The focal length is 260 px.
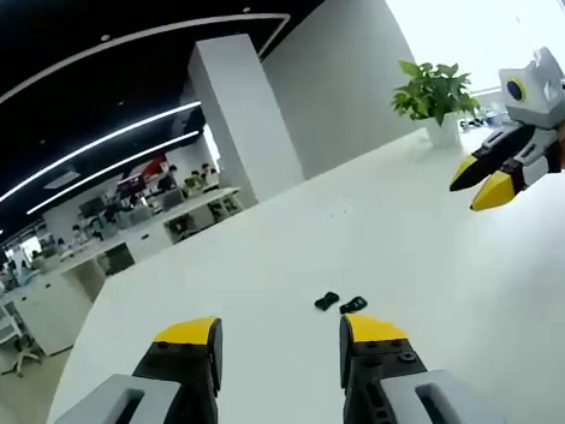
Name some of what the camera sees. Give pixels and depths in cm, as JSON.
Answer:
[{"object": "table", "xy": [453, 284], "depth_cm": 23.1}, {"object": "potted plant", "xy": [433, 93], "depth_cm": 74.5}]

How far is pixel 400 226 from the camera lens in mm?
414

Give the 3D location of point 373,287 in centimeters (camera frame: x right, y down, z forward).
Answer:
(11.3, 9.4, 29.6)

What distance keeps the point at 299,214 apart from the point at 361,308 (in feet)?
1.47

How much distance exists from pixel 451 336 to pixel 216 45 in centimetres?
324.0

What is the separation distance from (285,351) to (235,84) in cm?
292.9

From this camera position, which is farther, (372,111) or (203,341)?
(372,111)

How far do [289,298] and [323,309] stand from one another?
6.5 centimetres

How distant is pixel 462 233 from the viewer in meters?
0.31

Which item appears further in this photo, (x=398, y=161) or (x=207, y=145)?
(x=207, y=145)

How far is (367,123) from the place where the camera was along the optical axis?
2503mm

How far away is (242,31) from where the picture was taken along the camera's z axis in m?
2.70

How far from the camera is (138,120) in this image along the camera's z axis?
3721mm

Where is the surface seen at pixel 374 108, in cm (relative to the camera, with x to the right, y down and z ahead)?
(94.9, -104.5, 235.5)

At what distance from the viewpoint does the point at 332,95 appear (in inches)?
105.32

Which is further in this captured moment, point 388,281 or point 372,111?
point 372,111

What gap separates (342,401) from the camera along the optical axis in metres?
0.15

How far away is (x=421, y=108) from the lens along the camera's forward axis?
78.1cm
